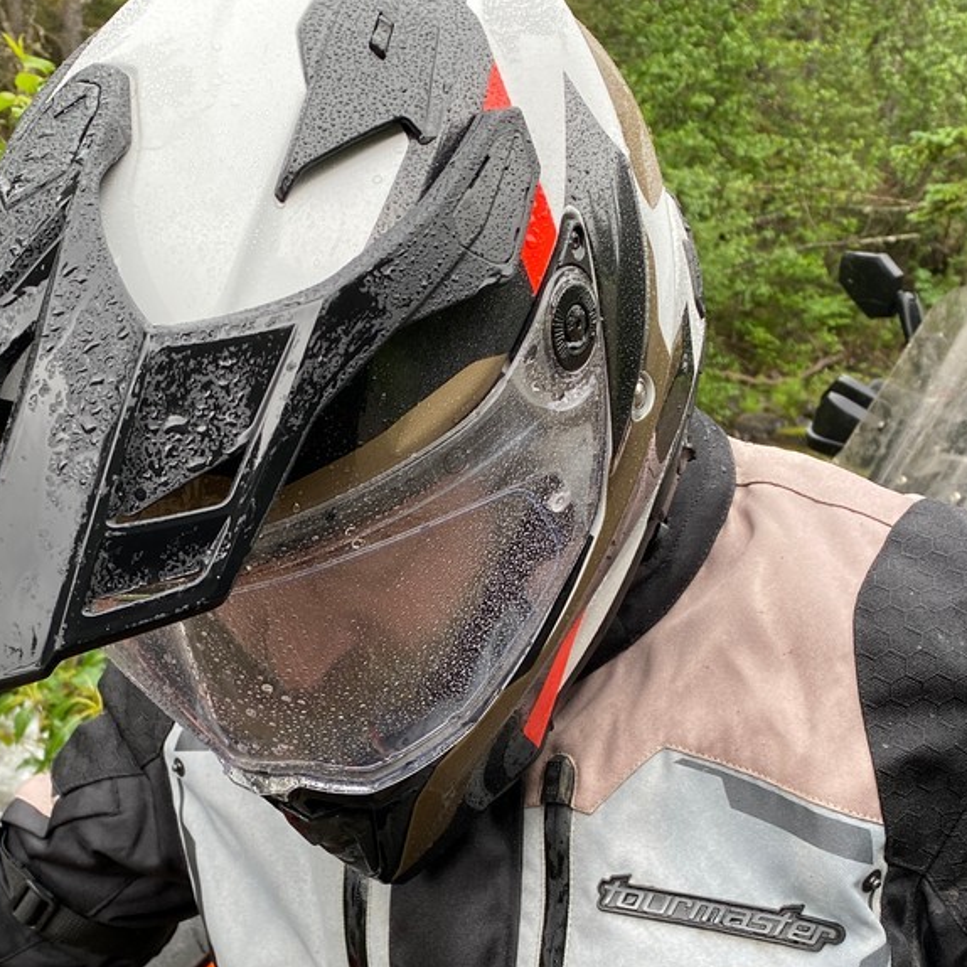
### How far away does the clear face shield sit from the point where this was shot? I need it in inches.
About 32.5 in.

